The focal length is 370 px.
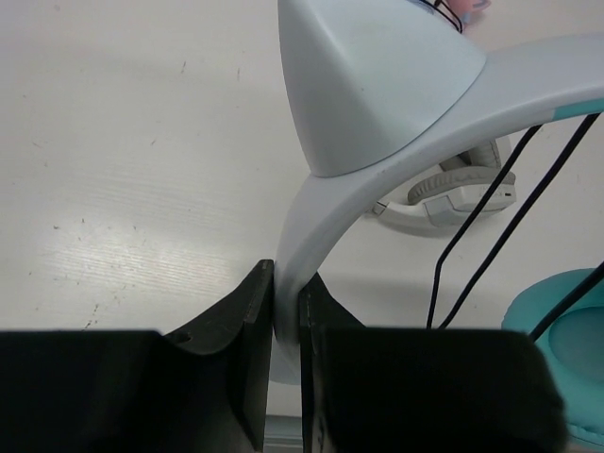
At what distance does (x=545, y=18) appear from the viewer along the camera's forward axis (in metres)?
0.577

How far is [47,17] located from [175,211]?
0.266 m

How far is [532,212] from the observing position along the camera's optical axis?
49.7cm

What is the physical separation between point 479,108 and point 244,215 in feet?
1.135

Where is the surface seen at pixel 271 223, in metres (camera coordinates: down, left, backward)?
(-0.008, 0.035, -0.421)

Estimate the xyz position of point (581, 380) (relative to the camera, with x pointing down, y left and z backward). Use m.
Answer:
(0.063, -0.117, -0.153)

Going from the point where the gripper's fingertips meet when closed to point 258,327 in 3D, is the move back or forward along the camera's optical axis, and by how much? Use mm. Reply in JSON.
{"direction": "back", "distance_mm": 55}

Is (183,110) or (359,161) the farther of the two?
(183,110)

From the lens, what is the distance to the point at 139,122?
412 millimetres

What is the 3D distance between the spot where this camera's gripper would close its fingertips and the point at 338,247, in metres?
0.287

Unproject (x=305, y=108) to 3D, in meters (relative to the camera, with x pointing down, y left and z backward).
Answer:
(-0.037, -0.001, -0.112)

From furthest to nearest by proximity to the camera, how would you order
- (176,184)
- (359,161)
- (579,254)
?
(579,254) > (176,184) > (359,161)

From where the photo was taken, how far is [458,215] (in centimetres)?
38.6

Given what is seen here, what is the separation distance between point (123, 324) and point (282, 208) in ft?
0.675

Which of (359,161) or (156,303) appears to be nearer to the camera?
(359,161)

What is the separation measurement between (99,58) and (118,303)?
0.276m

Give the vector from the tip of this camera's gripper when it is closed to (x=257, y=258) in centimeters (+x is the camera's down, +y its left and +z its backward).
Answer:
(1.4, 4.3, -26.0)

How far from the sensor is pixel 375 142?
10.0 centimetres

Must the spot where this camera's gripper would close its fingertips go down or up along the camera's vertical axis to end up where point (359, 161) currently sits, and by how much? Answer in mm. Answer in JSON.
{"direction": "up", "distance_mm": 36}

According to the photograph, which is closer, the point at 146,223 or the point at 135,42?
the point at 146,223

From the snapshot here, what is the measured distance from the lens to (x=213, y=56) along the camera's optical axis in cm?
44.7

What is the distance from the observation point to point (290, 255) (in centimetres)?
11.7

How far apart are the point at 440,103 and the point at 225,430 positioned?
9.0cm

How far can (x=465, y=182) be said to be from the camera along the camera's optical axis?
1.228 ft

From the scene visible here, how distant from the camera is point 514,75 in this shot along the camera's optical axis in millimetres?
89

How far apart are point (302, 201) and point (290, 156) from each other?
1.088 feet

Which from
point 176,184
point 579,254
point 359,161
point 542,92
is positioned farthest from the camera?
point 579,254
